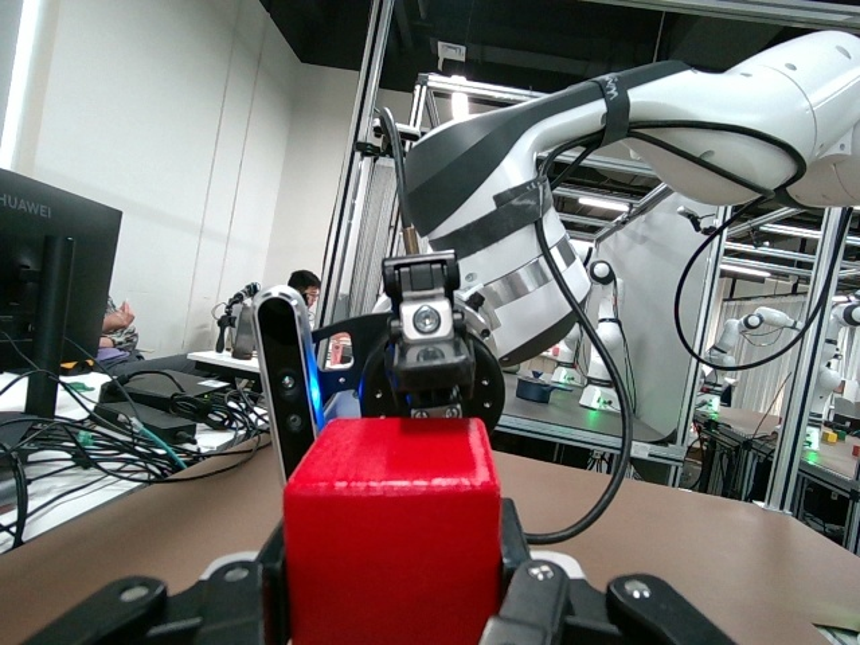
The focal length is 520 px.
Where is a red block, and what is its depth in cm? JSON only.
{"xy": [393, 500], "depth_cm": 11.4}
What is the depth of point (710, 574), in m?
0.80
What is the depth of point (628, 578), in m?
0.11
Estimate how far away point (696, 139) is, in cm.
44.6
